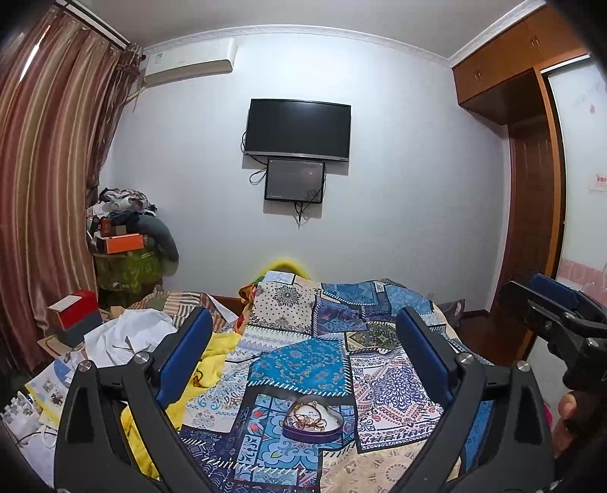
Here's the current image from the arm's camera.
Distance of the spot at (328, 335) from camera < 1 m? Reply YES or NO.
YES
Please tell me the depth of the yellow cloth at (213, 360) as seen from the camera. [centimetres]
53.2 cm
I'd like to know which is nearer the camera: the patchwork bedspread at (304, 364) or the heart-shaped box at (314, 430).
The heart-shaped box
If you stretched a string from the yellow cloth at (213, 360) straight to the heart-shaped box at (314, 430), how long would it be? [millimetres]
354 mm
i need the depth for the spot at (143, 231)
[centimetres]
133.9 cm
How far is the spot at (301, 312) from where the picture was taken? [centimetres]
81.3 cm
